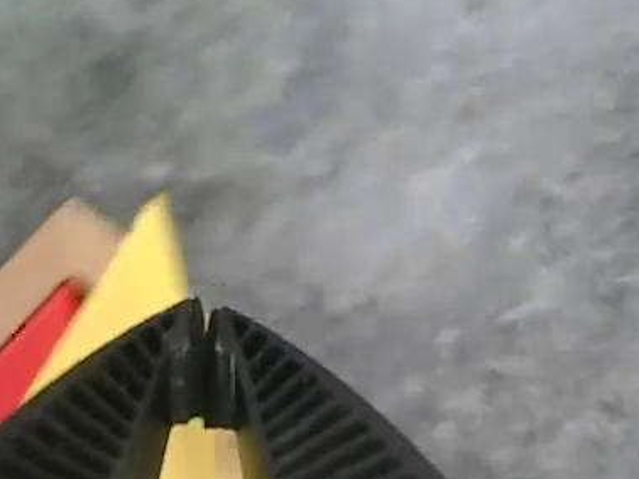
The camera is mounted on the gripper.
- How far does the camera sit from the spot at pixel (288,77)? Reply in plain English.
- The distance between the lens and the spot at pixel (288,77) is 15.1 cm.
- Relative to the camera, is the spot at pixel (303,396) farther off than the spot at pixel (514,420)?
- no
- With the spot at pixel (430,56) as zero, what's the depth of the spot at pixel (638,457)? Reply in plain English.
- Relative to the spot at pixel (430,56), the spot at pixel (638,457) is further back by 2.6 cm.
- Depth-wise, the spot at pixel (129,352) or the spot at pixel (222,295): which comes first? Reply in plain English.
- Of the spot at pixel (222,295) and the spot at pixel (129,352), the one nearer the lens is the spot at pixel (129,352).
